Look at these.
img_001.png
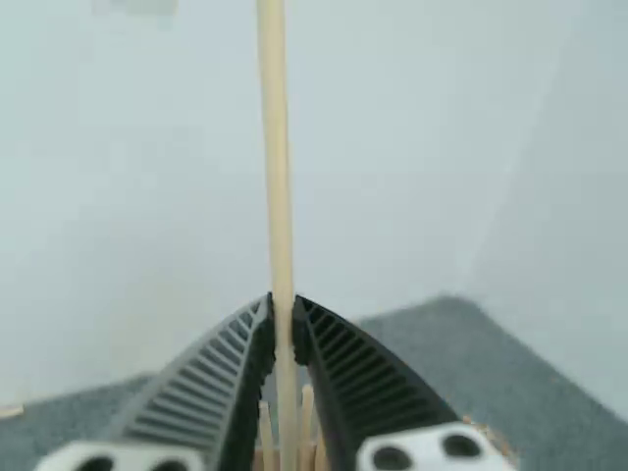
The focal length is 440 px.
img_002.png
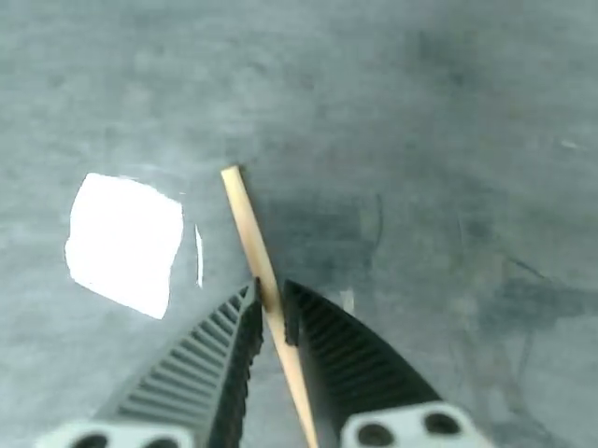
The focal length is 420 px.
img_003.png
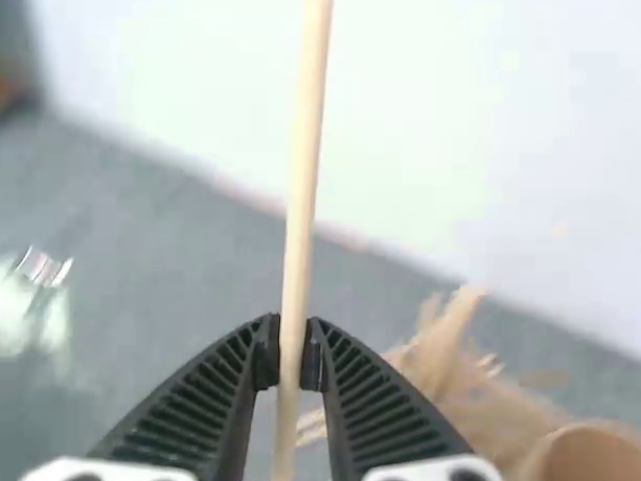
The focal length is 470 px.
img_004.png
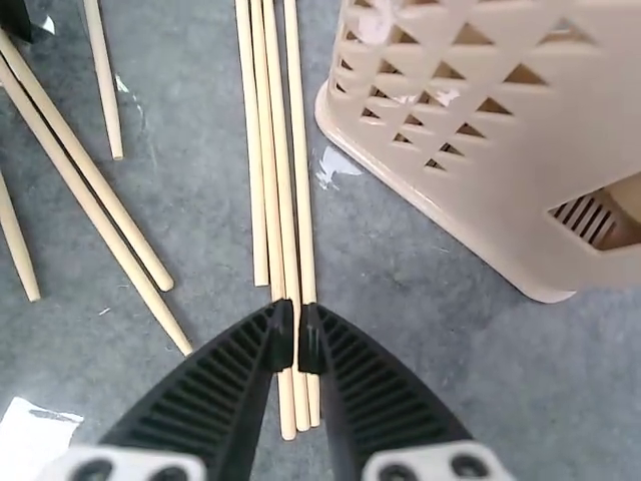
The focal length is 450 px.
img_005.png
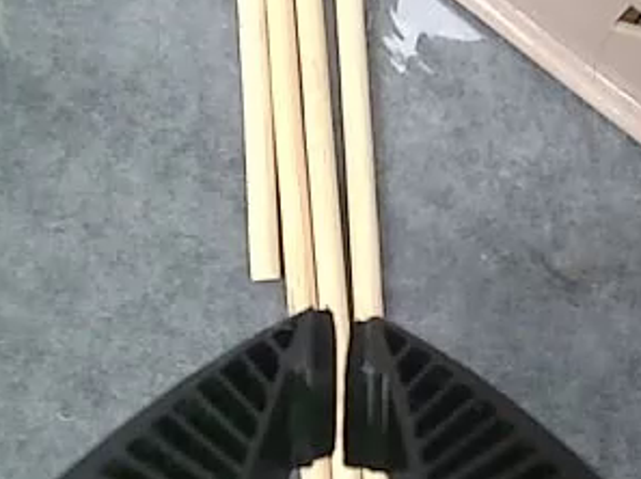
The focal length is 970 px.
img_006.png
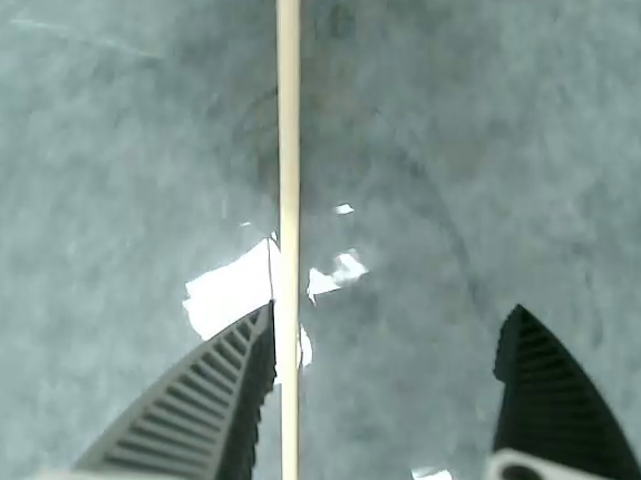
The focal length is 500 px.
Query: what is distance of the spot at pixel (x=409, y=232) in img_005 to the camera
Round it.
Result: about 0.19m
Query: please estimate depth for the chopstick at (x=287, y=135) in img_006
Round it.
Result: about 0.15m
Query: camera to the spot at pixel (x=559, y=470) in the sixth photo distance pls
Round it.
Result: about 0.07m
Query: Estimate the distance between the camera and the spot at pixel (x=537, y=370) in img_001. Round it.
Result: about 0.62m
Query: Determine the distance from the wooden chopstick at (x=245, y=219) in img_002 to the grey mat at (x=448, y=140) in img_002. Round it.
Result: about 0.06m
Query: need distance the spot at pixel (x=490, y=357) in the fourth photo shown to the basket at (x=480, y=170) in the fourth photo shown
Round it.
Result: about 0.09m
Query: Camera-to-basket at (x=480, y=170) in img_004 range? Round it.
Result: about 0.15m
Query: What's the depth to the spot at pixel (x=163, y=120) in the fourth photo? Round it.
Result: about 0.20m
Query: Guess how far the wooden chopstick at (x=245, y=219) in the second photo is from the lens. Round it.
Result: about 0.12m
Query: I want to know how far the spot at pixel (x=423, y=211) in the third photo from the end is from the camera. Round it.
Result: about 0.20m
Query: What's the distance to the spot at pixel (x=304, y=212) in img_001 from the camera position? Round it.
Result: about 0.47m
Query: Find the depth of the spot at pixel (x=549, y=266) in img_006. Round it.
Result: about 0.16m
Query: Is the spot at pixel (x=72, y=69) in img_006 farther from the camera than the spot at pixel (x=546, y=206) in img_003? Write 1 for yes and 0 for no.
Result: 0
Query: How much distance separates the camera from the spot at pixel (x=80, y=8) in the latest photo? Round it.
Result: about 0.13m
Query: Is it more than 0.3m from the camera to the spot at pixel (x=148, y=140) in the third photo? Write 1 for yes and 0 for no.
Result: 1
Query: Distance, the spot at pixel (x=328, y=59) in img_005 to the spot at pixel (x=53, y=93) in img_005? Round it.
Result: about 0.06m
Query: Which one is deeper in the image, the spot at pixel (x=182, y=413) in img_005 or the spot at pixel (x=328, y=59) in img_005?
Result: the spot at pixel (x=328, y=59) in img_005
